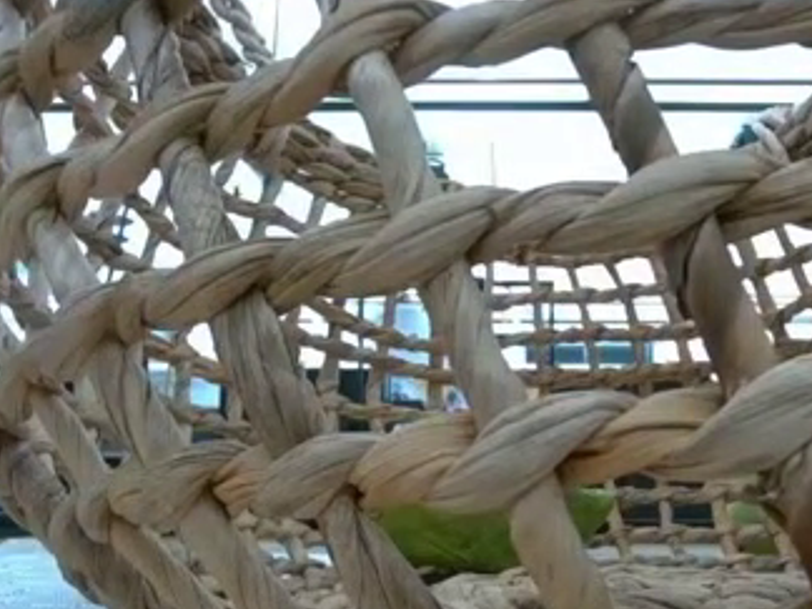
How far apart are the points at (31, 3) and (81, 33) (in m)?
0.020
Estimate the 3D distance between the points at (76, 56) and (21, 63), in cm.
2.4
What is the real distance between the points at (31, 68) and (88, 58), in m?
0.028
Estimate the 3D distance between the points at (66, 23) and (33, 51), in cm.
2.8
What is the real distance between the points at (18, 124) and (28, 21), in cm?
11.7
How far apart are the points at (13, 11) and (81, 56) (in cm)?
2.8
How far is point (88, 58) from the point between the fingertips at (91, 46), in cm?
0.7
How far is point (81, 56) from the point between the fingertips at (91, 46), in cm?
0.8
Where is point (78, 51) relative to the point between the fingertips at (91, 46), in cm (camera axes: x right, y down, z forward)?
-0.2, 0.5, -0.7
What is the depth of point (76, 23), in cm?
32.9
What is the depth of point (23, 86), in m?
0.422
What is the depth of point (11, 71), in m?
0.352
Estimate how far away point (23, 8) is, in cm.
32.3
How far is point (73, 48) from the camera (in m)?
0.331
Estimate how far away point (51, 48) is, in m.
0.332
